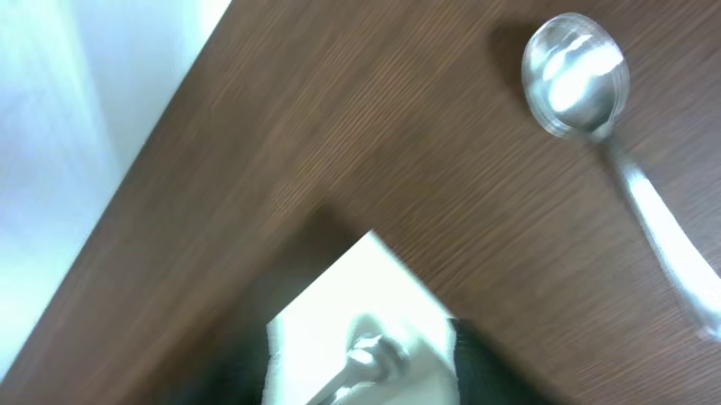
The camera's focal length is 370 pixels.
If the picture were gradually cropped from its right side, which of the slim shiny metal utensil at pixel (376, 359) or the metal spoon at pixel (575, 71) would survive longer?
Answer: The slim shiny metal utensil.
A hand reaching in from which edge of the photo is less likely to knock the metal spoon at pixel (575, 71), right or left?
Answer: Left.
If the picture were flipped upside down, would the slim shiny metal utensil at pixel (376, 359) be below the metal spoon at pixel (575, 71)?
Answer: No.
